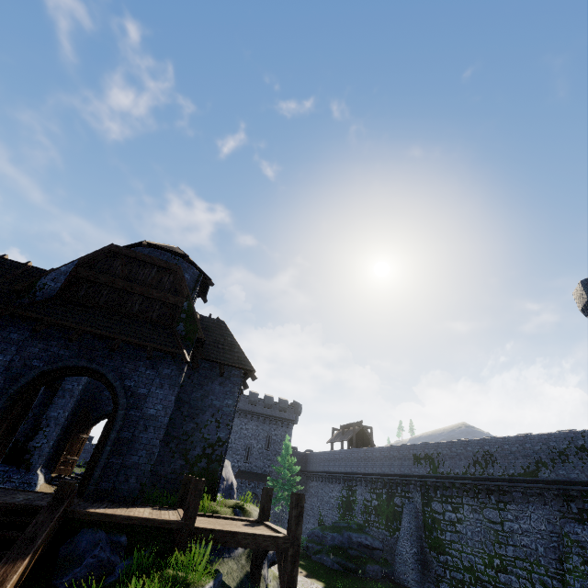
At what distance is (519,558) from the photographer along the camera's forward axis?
1823 centimetres

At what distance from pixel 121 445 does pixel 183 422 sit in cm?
376

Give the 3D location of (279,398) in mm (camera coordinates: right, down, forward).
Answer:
(-2327, 17036, 48031)

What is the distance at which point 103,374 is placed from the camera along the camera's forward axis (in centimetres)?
1047

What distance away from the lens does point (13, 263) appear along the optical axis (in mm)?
15172

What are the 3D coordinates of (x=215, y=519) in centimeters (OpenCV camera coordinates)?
(-265, 761, 991)

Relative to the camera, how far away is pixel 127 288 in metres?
12.3

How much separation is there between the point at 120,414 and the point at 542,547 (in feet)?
80.1

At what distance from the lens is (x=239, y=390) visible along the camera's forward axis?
1562 cm

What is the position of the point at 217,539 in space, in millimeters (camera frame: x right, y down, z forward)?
(-1977, 6335, 7578)

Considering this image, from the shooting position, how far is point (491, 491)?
20938 mm

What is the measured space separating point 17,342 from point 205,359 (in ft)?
22.9

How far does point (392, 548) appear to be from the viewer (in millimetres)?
27234

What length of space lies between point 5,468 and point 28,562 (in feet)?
43.1

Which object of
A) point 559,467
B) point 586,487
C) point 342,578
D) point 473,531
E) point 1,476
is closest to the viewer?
point 1,476

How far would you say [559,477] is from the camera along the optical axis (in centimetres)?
1727

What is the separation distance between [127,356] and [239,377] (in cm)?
581

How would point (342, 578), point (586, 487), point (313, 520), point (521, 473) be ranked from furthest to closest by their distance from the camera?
point (313, 520) > point (342, 578) > point (521, 473) > point (586, 487)

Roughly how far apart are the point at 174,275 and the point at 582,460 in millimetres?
24201

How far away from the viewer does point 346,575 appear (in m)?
23.3

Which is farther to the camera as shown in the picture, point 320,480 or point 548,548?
point 320,480

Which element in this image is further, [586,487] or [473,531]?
[473,531]

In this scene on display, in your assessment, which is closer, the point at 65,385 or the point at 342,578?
the point at 65,385
